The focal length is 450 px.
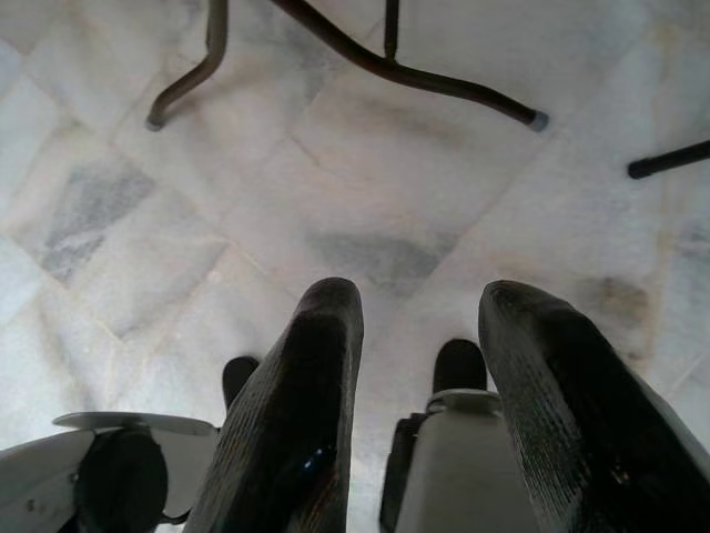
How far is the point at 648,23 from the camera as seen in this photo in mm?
631

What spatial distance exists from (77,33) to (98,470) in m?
0.903

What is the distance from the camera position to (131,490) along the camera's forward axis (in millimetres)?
319

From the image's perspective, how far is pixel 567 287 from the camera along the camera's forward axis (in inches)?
24.09

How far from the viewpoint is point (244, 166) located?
2.386ft

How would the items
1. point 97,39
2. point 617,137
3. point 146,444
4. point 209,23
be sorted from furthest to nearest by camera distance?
point 97,39 → point 617,137 → point 209,23 → point 146,444

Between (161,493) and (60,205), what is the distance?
0.661 meters

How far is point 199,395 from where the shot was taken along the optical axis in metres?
0.694

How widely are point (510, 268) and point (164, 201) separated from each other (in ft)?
1.855

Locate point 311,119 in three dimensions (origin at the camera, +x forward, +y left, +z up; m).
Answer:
(0.712, 0.069, 0.231)

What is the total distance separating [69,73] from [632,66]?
3.204 feet

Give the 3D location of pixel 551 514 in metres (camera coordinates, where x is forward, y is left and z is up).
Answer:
(0.066, -0.029, -0.037)

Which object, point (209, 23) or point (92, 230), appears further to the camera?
point (92, 230)

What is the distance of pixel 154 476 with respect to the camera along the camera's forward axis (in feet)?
1.123

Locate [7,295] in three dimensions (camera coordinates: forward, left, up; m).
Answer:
(0.807, 0.628, -0.057)

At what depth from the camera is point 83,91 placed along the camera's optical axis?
841mm

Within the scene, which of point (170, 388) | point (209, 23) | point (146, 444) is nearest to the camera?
point (146, 444)

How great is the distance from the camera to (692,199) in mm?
595

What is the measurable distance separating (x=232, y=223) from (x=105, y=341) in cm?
29.3

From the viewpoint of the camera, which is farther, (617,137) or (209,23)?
(617,137)

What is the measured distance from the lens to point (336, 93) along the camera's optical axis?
2.319 ft

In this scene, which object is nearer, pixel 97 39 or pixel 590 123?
pixel 590 123

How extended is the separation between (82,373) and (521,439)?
84.2 centimetres
